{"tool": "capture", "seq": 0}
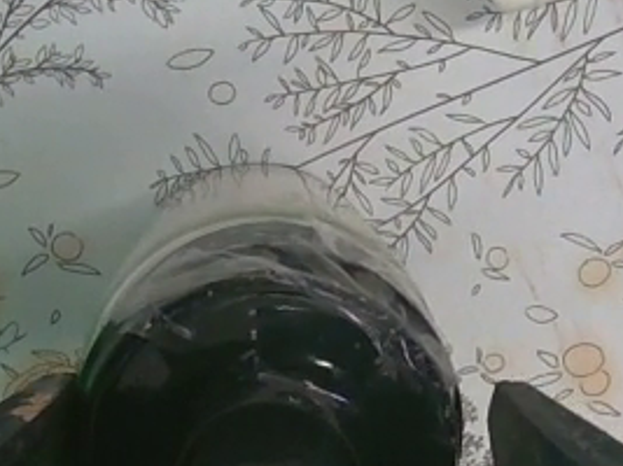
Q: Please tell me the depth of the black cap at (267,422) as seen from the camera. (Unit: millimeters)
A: It's 108 millimeters away.
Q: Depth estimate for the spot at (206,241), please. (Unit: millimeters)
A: About 136 millimeters.
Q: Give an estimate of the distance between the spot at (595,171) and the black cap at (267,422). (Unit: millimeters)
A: Looks like 156 millimeters.
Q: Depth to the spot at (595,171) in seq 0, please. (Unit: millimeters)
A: Looks like 237 millimeters.
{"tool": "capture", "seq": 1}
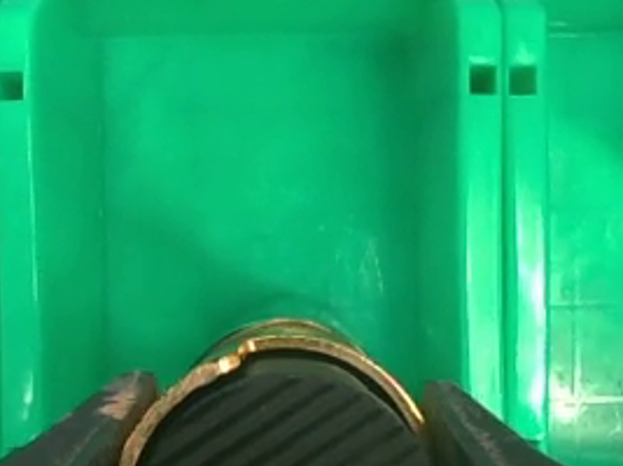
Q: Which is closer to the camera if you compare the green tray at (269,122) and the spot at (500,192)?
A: The spot at (500,192) is closer.
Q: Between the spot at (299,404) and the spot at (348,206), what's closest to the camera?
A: Going with the spot at (299,404).
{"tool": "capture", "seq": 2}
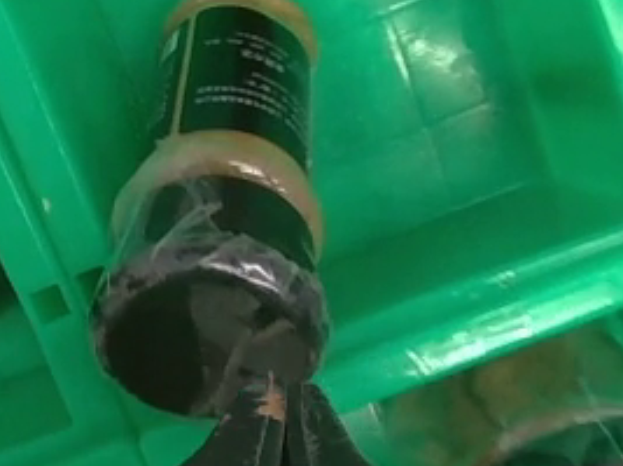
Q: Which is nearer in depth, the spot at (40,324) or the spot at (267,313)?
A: Closer: the spot at (267,313)
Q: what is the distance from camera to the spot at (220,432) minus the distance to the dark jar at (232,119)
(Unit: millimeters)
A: Something like -61 millimeters.
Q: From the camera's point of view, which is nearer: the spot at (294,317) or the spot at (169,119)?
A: The spot at (294,317) sits closer.
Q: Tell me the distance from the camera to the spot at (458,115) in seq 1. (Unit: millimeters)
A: 219 millimeters or so.
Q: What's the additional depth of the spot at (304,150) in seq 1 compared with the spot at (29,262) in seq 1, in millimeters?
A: Something like 80 millimeters.
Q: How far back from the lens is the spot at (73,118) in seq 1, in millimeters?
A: 254 millimeters or so.
